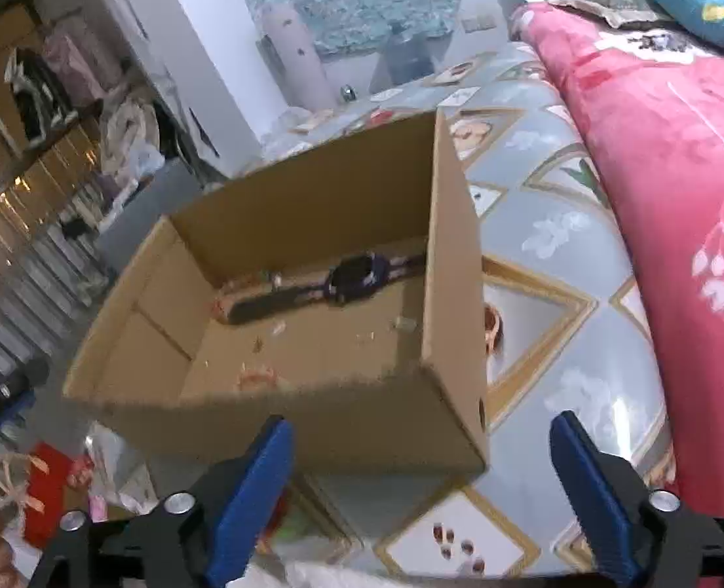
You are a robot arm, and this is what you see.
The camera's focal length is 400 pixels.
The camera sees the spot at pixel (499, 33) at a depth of 177.7 cm.
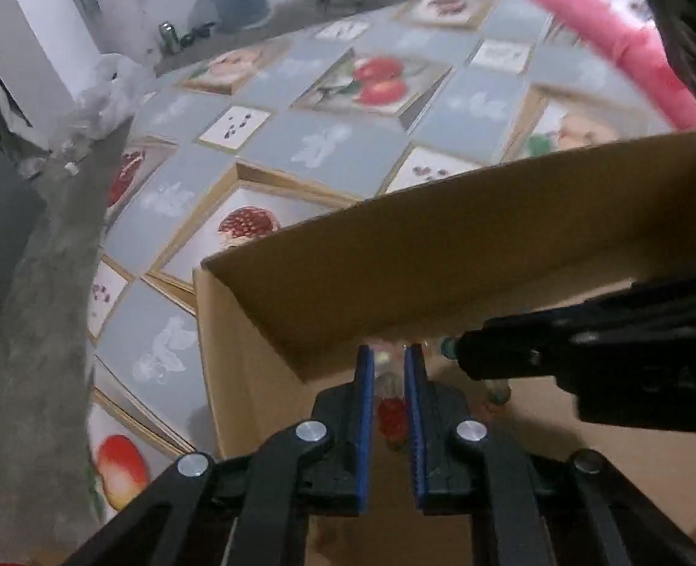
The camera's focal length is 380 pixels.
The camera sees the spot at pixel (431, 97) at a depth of 31.8 cm.
